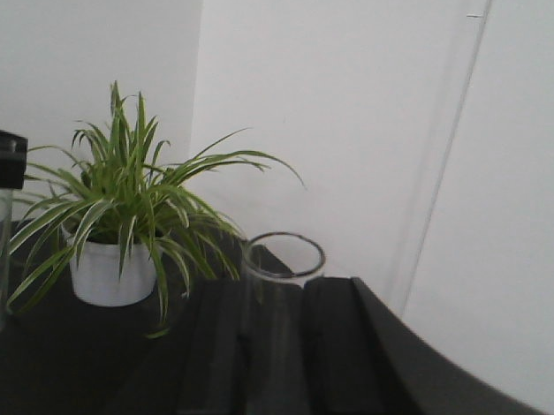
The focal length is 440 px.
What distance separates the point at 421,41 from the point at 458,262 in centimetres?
36.8

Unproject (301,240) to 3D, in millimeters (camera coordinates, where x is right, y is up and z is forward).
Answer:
(7, -9, 121)

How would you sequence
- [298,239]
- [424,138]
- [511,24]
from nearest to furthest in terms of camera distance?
[298,239] < [511,24] < [424,138]

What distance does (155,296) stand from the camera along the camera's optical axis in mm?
802

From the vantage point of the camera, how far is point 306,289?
4.03 inches

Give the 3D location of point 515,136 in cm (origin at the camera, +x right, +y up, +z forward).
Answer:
(34.6, 10.4, 63.7)

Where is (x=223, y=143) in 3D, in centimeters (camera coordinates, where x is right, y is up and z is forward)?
(-13.8, 16.4, 111.2)

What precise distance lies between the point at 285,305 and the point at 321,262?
0.64 inches

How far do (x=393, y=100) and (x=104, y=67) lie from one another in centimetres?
66.4

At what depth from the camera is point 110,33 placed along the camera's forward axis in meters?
0.99

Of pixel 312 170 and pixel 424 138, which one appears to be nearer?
pixel 424 138

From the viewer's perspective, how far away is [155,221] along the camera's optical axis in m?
0.71

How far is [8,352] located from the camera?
0.61m

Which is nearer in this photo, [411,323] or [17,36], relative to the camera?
[411,323]

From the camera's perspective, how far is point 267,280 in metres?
0.10

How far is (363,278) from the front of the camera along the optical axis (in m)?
0.85

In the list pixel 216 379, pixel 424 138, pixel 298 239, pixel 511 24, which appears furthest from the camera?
pixel 424 138

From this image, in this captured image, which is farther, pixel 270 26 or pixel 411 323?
pixel 270 26

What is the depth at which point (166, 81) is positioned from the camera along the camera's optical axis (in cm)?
112.6

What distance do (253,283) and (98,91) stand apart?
104.2cm

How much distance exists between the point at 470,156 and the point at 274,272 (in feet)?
2.18

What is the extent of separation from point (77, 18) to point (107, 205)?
0.53 meters

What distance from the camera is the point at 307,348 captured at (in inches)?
3.76
